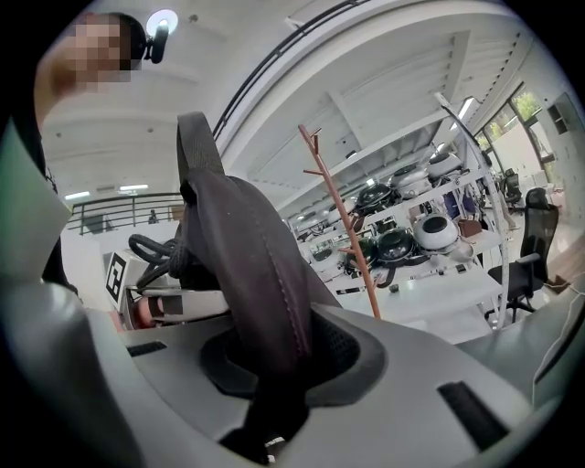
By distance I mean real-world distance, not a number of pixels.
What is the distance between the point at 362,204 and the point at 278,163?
2.016 metres

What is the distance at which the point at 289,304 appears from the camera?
82 millimetres

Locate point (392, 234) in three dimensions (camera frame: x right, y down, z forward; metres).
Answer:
(0.828, -0.022, 1.014)

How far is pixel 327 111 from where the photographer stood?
154.0cm

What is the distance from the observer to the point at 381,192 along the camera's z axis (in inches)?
37.29

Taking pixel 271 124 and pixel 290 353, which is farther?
pixel 271 124

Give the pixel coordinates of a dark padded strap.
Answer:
(251,266)

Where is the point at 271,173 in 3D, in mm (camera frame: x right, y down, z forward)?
(-456, -1346, 2743)

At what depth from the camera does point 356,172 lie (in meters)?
1.218

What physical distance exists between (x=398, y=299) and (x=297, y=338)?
1.585 metres

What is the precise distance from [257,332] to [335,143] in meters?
3.233

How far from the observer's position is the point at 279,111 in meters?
1.142

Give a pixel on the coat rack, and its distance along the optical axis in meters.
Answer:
(346,221), 0.624 meters

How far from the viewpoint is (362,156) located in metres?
0.849

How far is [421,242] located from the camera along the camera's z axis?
80.3cm

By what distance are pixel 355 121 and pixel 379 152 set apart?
4.955 feet

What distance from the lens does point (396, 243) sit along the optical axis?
91.4cm

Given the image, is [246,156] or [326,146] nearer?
[246,156]

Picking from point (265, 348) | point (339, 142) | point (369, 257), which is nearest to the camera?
point (265, 348)
